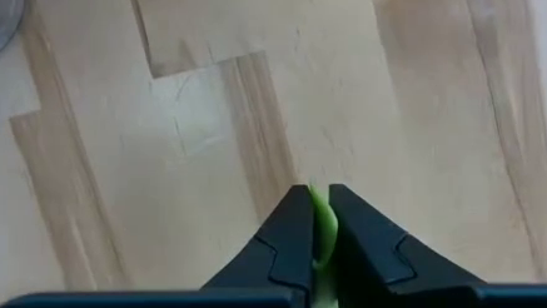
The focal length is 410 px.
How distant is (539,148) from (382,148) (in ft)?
0.211

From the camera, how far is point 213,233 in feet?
0.541

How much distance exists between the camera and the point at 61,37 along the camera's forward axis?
154 mm

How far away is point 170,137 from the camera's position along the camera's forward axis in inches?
6.27

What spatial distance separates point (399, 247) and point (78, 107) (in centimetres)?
13.5

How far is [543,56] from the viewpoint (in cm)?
15.5

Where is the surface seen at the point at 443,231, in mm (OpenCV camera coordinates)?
(69, 31, 164)

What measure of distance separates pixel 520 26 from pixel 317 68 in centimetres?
8.2

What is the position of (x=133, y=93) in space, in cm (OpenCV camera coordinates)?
(-5.4, -2.3, 15.7)

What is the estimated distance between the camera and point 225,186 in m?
0.162

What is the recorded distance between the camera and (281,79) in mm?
156

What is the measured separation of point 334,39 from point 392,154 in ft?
0.165

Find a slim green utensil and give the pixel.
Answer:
(321, 243)

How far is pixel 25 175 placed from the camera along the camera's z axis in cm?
16.2

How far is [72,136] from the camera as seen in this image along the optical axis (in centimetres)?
16.0
